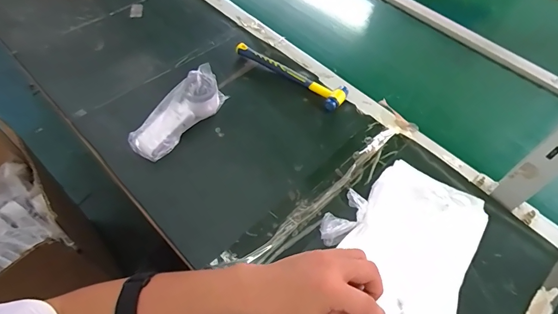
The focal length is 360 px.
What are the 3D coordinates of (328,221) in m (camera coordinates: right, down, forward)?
(0.073, 0.095, 0.526)

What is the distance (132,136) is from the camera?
0.582 metres

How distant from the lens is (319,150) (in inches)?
24.23

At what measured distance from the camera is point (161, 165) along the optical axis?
0.610 m

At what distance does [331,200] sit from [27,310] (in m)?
0.394

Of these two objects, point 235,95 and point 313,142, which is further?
point 235,95

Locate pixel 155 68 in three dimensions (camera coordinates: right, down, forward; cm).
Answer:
(-25.1, -18.1, 72.5)

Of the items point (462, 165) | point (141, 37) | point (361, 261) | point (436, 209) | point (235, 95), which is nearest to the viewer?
point (361, 261)

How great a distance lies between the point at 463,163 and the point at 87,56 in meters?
0.760

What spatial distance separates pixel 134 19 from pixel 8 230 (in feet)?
1.752

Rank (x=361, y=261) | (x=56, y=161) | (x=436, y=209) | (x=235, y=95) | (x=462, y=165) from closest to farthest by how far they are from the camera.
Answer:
(x=361, y=261) < (x=436, y=209) < (x=462, y=165) < (x=235, y=95) < (x=56, y=161)

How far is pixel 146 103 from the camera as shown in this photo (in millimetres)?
669

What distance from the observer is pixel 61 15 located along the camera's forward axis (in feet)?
2.534

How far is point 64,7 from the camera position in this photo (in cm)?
79.9

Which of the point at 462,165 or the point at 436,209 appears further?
the point at 462,165

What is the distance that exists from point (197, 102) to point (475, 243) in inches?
18.60

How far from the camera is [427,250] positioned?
1.556 feet

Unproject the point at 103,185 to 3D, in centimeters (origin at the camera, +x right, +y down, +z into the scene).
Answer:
(-70.8, 11.6, 143.7)

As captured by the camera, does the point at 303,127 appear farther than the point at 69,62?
No

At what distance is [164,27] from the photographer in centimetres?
80.4

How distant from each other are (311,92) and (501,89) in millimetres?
434

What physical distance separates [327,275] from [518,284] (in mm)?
348

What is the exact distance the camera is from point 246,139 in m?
0.640
